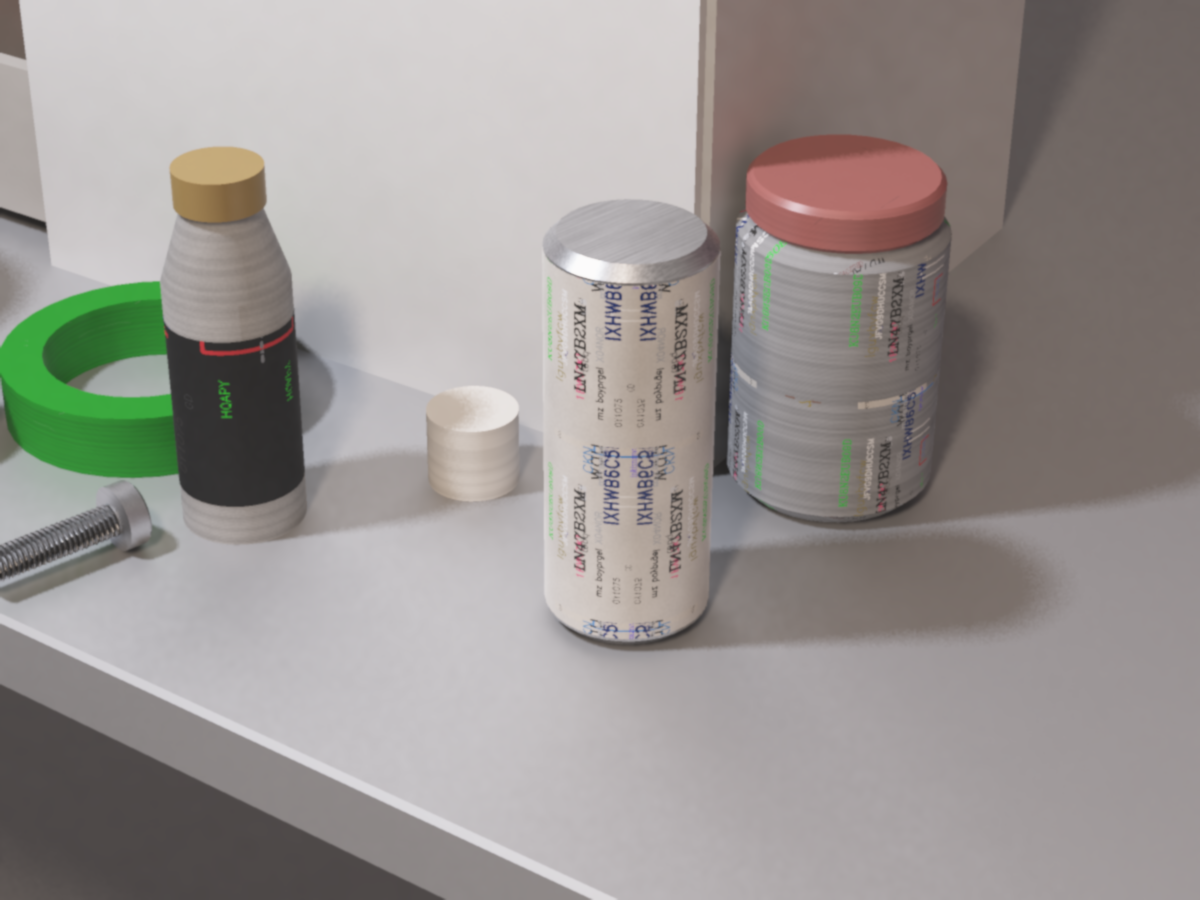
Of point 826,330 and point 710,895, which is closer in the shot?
point 710,895

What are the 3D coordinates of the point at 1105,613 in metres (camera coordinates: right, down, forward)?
(0.164, 0.053, 0.784)

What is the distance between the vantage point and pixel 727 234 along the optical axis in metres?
0.818

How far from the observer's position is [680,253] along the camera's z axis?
2.314 ft

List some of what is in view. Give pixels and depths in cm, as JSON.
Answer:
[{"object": "bolt", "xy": [82, 531], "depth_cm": 79.7}, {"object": "jar", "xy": [837, 326], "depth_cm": 78.5}]

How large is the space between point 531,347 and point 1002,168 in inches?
10.08

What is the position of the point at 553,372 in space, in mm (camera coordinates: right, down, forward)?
(-14, -23, 728)

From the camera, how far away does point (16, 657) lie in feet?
2.566

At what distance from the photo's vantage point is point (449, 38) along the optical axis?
2.713 feet

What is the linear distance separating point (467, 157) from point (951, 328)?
8.71 inches

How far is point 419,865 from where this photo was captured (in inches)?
27.76

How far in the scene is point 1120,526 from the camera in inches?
32.65

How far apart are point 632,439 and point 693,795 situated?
0.107 m

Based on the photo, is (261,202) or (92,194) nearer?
(261,202)

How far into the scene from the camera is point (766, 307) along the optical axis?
0.795m

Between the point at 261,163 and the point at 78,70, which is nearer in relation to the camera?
the point at 261,163

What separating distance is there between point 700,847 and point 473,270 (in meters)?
0.266

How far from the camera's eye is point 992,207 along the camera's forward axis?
1018mm
